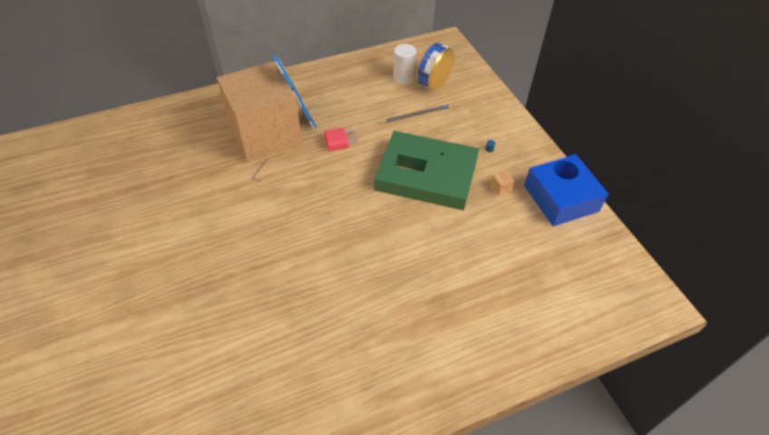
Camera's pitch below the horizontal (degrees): 52
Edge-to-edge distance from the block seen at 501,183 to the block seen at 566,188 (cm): 2.6
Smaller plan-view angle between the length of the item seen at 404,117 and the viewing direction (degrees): 69
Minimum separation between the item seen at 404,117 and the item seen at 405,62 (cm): 8.6
